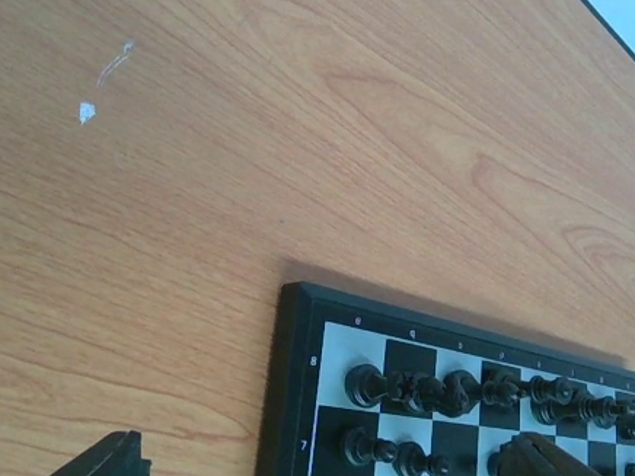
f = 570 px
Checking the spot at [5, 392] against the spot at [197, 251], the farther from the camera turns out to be the spot at [197, 251].
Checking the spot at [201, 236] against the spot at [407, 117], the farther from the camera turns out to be the spot at [407, 117].
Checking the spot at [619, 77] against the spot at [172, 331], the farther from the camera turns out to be the spot at [619, 77].
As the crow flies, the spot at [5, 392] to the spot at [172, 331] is 5.7 cm.
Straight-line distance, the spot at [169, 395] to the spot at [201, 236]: 6.1 cm.
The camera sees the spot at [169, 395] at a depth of 20.2 cm.
